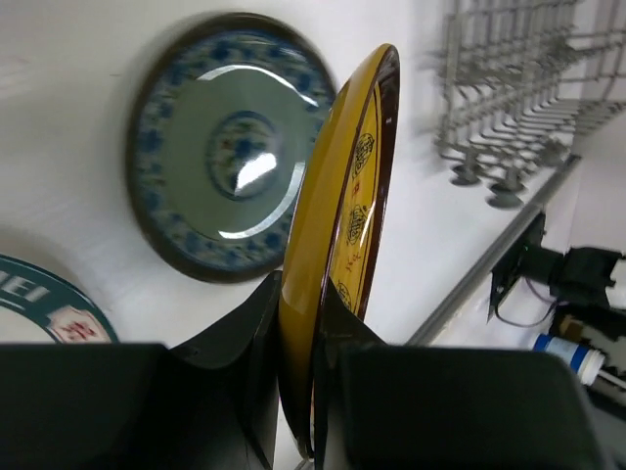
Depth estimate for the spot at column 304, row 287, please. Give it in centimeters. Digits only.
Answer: 9.3
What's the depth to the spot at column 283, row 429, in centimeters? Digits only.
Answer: 36.3
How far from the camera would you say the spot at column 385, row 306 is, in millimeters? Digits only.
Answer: 423
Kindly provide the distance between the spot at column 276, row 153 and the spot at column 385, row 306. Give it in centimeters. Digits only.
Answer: 24.3
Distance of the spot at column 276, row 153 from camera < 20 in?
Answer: Yes
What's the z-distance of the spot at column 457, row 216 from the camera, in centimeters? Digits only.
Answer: 47.4
